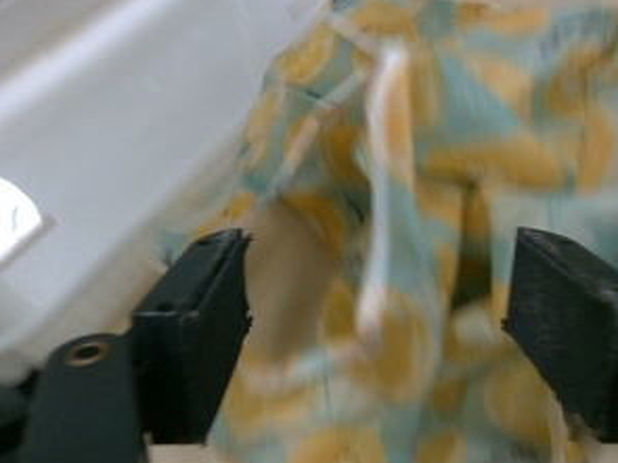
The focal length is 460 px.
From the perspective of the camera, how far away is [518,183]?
0.536ft

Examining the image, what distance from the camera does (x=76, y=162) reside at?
0.884ft

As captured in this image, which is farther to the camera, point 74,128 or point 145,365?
point 74,128

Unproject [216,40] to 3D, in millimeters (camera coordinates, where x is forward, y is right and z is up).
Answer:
(320, -64, 133)

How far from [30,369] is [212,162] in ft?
0.363

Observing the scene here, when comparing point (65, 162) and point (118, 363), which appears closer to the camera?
point (118, 363)

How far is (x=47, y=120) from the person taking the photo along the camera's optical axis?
0.292 metres

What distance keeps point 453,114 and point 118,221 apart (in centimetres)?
17.4

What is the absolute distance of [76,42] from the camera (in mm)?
332

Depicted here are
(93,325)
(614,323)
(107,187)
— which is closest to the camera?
(614,323)

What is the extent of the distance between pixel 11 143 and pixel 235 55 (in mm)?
147

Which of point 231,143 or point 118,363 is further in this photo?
point 231,143

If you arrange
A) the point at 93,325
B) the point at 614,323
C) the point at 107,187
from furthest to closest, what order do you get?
the point at 107,187, the point at 93,325, the point at 614,323

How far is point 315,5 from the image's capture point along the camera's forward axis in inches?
12.85

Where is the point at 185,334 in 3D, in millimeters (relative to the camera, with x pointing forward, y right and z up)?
(70, -19, -16)

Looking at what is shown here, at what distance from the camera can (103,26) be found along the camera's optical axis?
1.113 ft

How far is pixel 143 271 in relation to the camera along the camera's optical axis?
20.6 cm

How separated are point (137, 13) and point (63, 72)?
0.072m

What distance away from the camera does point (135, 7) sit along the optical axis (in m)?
0.349

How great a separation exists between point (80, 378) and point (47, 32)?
337 millimetres

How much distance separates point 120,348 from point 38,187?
231 millimetres

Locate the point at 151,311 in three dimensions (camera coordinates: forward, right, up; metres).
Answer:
(0.072, -0.024, -0.012)

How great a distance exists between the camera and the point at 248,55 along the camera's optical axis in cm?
30.7
